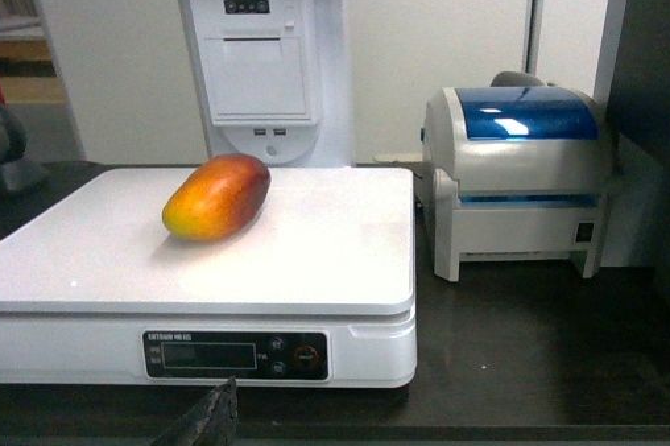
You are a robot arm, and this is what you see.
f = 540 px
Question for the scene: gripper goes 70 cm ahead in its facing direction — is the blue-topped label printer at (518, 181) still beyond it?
No

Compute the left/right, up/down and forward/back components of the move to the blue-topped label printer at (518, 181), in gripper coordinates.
9.3 cm to the right; 10.3 cm down; 40.2 cm forward

